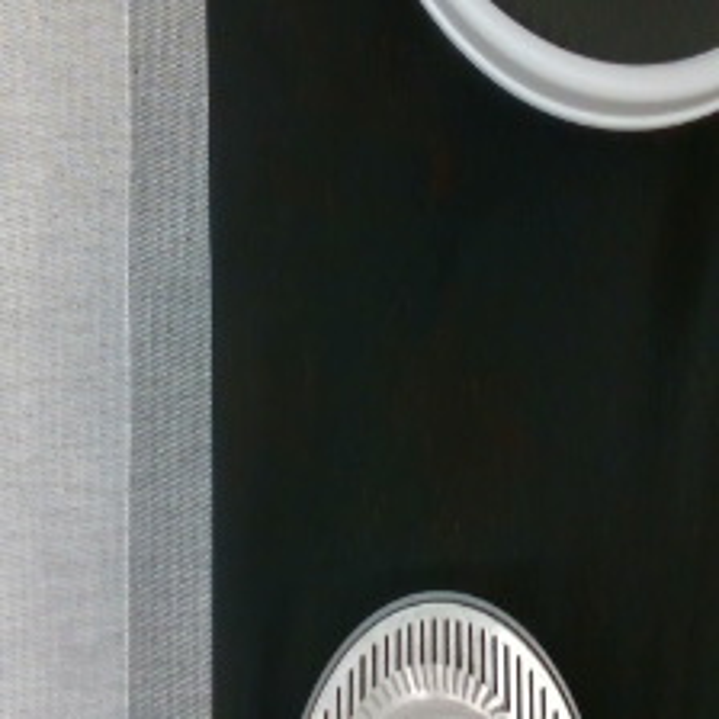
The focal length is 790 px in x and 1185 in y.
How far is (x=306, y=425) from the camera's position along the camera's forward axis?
1.342ft

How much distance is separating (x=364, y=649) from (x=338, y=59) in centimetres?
20.8

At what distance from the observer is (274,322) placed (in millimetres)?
414

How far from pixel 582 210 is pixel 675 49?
0.07m

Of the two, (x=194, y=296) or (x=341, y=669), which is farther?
(x=194, y=296)

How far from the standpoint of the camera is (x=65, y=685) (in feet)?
1.29

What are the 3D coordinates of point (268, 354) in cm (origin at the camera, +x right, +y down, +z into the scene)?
(-5.4, -0.2, 41.2)

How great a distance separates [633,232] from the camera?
42.1cm

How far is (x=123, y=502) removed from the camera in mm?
404

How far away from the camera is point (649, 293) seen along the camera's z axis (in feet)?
1.37

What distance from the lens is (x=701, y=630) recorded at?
40.2 cm

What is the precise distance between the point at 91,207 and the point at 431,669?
0.24 m

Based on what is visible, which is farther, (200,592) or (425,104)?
(425,104)

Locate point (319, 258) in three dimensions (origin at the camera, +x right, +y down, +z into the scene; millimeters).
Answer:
(-28, -36, 418)

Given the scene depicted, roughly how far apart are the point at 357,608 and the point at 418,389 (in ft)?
0.27

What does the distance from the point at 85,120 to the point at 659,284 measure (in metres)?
0.31

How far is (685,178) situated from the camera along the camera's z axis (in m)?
0.42

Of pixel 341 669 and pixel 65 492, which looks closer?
pixel 341 669

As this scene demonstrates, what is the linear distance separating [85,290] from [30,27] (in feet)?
0.33

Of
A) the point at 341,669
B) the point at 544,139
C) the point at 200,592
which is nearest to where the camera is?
the point at 341,669

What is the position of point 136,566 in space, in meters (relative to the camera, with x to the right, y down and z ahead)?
(-0.119, 0.070, 0.401)

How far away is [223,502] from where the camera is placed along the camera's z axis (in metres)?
0.40

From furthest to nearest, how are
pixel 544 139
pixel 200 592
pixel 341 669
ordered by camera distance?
1. pixel 544 139
2. pixel 200 592
3. pixel 341 669
